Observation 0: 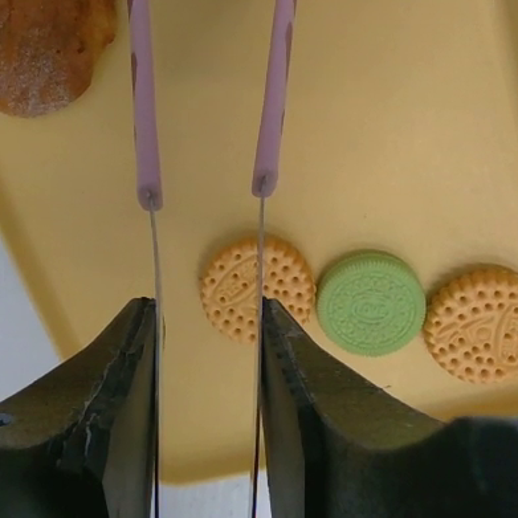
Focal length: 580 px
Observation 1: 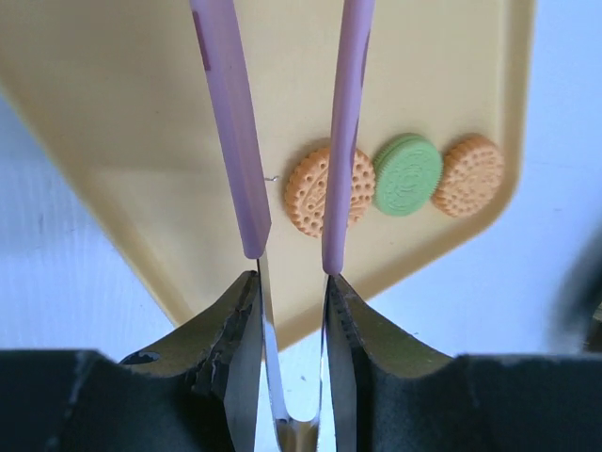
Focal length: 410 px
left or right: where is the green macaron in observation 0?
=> right
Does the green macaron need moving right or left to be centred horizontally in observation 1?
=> left
